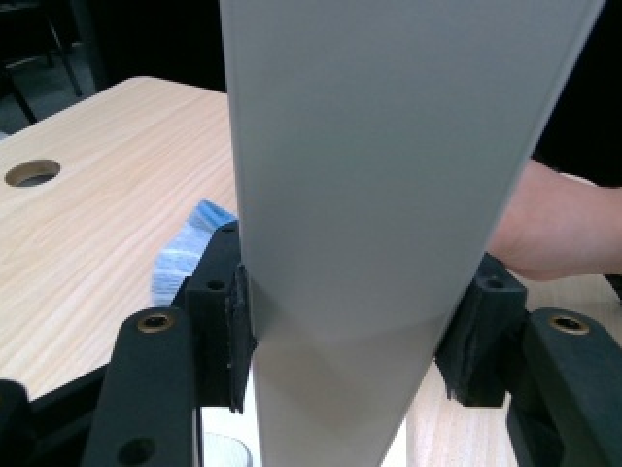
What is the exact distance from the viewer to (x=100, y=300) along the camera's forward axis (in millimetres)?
291

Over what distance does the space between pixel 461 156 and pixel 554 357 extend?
0.033 metres

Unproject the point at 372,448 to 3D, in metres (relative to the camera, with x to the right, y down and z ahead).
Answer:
(0.019, 0.065, 0.129)

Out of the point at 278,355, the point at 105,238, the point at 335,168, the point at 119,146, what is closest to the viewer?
the point at 335,168

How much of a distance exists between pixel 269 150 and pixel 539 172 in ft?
0.666

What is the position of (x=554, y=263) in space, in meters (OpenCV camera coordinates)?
(0.128, 0.016, 0.223)

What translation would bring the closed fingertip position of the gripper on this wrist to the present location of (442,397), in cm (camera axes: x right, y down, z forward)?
(7.0, 8.9, 13.6)

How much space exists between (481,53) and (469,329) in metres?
0.050

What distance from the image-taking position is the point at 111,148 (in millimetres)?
442

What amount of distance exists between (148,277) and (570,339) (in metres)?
0.291

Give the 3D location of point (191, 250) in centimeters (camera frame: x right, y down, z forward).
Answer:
(-9.0, 1.2, 31.4)

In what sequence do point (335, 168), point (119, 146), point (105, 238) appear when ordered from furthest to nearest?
point (119, 146) > point (105, 238) > point (335, 168)

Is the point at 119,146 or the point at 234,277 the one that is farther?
the point at 119,146

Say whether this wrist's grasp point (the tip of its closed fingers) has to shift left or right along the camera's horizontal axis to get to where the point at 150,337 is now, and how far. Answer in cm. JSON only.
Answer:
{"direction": "left", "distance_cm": 3.2}

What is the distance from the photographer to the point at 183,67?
1251mm

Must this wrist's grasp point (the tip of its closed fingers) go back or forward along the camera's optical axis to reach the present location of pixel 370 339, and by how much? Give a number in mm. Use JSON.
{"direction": "back", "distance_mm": 26}

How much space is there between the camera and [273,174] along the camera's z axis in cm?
6.5

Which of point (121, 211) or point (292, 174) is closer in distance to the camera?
point (292, 174)

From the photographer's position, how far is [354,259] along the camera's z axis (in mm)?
75

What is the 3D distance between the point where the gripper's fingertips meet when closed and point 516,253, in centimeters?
14.2

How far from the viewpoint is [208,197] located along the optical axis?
0.385 meters

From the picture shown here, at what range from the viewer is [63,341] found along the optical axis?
265 mm

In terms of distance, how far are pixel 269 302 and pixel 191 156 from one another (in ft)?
1.257

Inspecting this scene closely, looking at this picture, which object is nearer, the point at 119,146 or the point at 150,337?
the point at 150,337

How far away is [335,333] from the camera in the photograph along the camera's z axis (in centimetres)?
8.8

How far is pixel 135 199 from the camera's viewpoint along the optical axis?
37.9 cm

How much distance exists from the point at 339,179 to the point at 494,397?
0.181 feet
